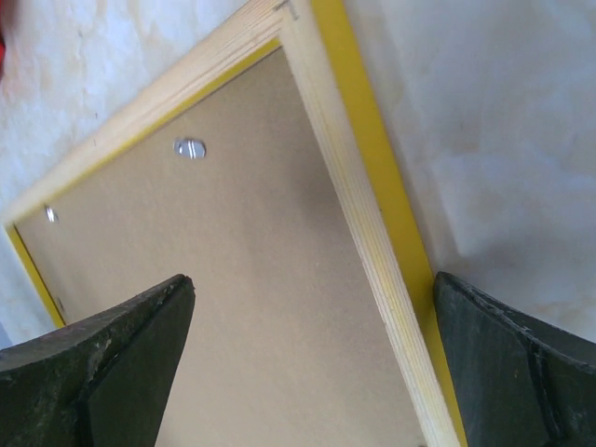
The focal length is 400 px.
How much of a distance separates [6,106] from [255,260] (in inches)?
11.73

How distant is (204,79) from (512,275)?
0.147 m

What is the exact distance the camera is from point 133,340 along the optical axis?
104mm

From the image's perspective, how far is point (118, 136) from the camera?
0.802 feet

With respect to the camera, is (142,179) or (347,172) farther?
(142,179)

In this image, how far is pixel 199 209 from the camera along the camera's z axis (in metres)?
0.222

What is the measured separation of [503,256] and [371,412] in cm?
10.2

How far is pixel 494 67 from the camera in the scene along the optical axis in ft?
0.375

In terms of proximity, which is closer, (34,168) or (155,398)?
(155,398)

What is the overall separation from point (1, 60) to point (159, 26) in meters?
0.213

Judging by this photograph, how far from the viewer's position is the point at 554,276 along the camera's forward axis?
0.123 meters

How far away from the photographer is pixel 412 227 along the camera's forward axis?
145mm

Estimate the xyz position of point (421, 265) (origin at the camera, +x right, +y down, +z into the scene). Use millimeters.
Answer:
(46, 16, 146)

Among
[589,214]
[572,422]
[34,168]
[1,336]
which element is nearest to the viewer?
[572,422]

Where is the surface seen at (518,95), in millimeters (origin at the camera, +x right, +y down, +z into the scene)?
(64, -37, 113)

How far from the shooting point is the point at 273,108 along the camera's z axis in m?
0.164

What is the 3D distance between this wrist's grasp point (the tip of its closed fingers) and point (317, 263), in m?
0.029

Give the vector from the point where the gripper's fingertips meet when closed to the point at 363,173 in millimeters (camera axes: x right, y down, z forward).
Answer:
(17, -39, -11)

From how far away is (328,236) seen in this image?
167 millimetres

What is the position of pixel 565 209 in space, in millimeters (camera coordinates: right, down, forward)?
(80, -4, 114)

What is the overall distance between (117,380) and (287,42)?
0.117 m

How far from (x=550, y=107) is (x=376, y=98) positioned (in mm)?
55

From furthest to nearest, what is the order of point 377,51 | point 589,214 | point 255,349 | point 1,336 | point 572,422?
point 1,336, point 255,349, point 377,51, point 589,214, point 572,422

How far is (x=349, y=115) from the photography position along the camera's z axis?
0.135 meters

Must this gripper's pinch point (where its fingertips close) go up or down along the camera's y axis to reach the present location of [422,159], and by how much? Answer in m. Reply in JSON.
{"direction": "up", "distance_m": 0.044}

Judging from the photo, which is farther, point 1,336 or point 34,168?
point 1,336

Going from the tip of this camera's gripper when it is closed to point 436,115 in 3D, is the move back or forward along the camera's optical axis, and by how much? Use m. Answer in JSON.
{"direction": "back", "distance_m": 0.019}
